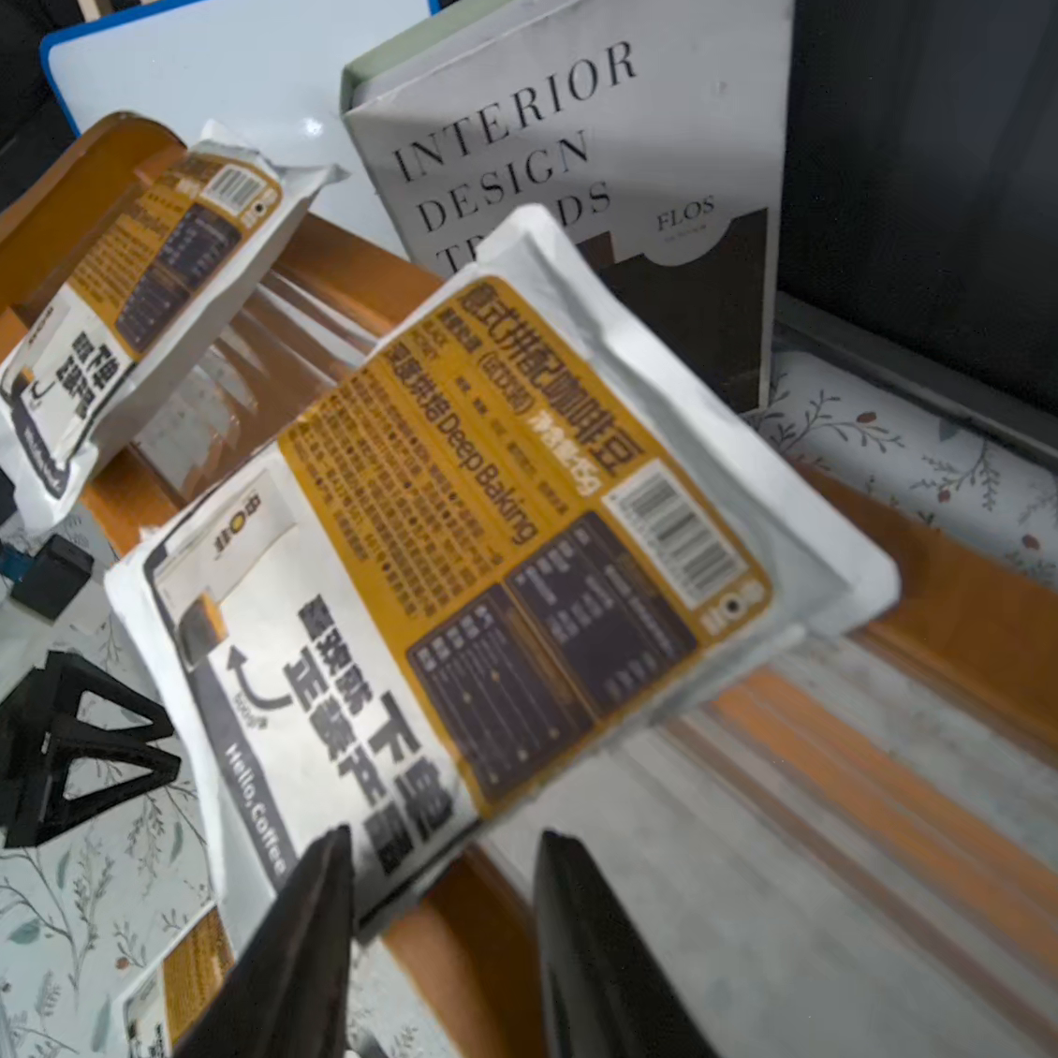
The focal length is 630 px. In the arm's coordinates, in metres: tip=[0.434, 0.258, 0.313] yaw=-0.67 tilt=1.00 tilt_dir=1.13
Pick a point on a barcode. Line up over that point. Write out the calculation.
Barcode: at (657, 509)
Going straight down, the gripper lands at: (456, 871)
Offset right in the image ≈ 0.036 m
Offset up in the image ≈ 0.044 m
Image right, in the arm's axes = (cos(yaw), sin(yaw)) = (cos(-0.67), sin(-0.67)) = (0.784, -0.621)
Image up, in the arm's axes = (-sin(yaw), cos(yaw)) = (0.621, 0.784)
Move = offset right × image right + offset up × image up = 0.036 × (0.784, -0.621) + 0.044 × (0.621, 0.784) = (0.056, 0.012) m
Target = tip + move = (0.434, 0.258) + (0.056, 0.012) = (0.490, 0.270) m
Distance to move = √(0.056² + 0.012²) = 0.057 m
Lined up to begin with (within 0.02 m)? 0.057 ≥ 0.02, so no
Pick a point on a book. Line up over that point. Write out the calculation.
Book: at (595, 95)
Going straight down, the gripper lands at: (456, 871)
Offset right in the image ≈ 0.037 m
Offset up in the image ≈ 0.254 m
Image right, in the arm's axes = (cos(yaw), sin(yaw)) = (cos(-0.67), sin(-0.67)) = (0.784, -0.621)
Image up, in the arm's axes = (-sin(yaw), cos(yaw)) = (0.621, 0.784)
Move = offset right × image right + offset up × image up = 0.037 × (0.784, -0.621) + 0.254 × (0.621, 0.784) = (0.187, 0.176) m
Target = tip + move = (0.434, 0.258) + (0.187, 0.176) = (0.621, 0.434) m
Distance to move = √(0.187² + 0.176²) = 0.257 m
Lined up to begin with (within 0.02 m)? 0.257 ≥ 0.02, so no
